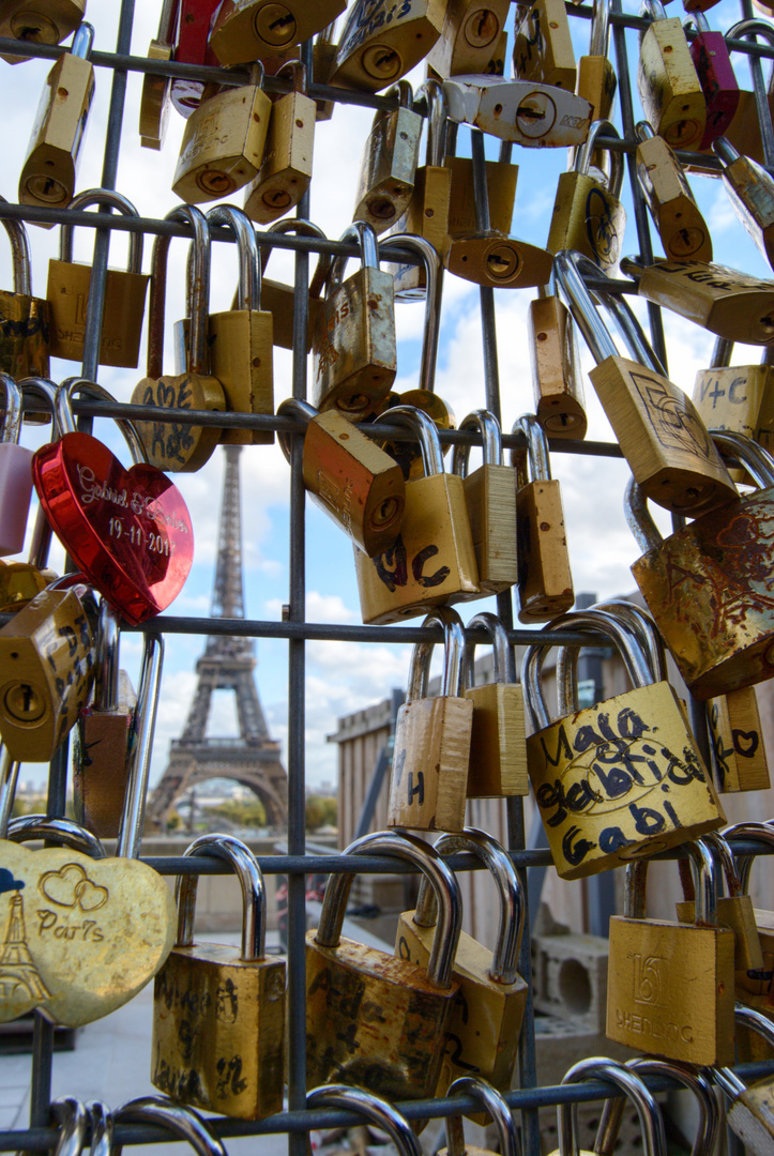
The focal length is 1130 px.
| breadth of the padlock body @ (x=617, y=784) (meters) | 0.047 |
| the padlock shackle @ (x=438, y=883) observed depth (meters) | 0.308 |
| the brass padlock @ (x=219, y=1003) estimated length (meters) | 0.070 |
| depth to the red heart-shaped padlock @ (x=116, y=523) (meters) | 0.309 |
| width of the padlock shackle @ (x=438, y=883) (meters) | 0.038 |
| gripper opening for the brass padlock @ (x=219, y=1003) (meters) | 0.033 |
